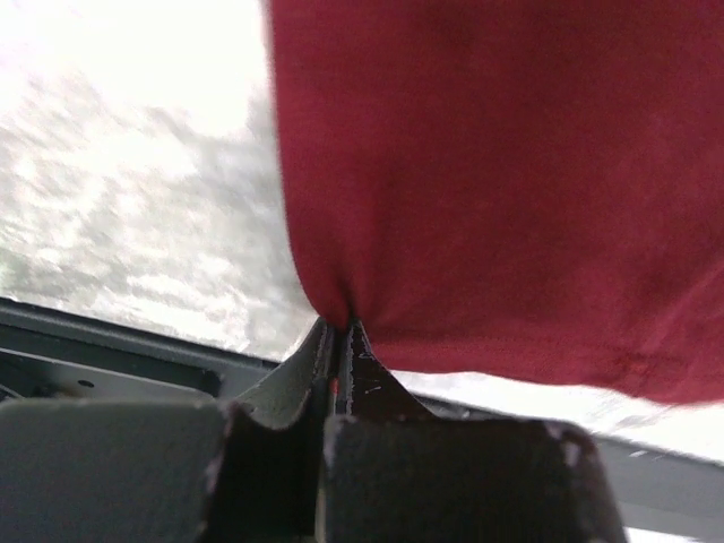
For this image, determine the depth of the spot at 498,103. In cm, please. 8.8 centimetres
Where in the image do you see the cloth, and how far from the camera (in cm)? 509,192, 10.5 centimetres
